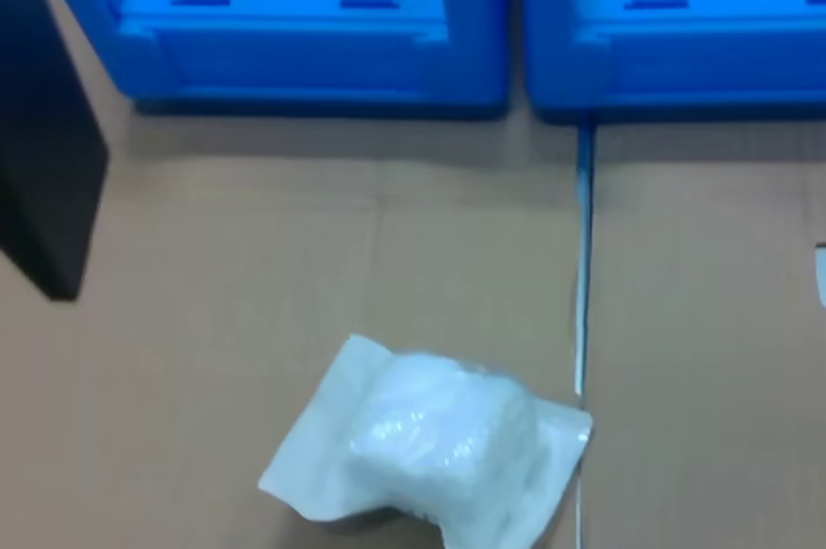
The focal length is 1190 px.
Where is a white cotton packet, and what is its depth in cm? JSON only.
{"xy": [424, 435], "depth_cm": 34.0}
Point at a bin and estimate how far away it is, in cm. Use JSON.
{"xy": [347, 45], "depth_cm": 42.3}
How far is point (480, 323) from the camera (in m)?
0.406
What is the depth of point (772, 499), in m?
0.361
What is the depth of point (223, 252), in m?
0.430
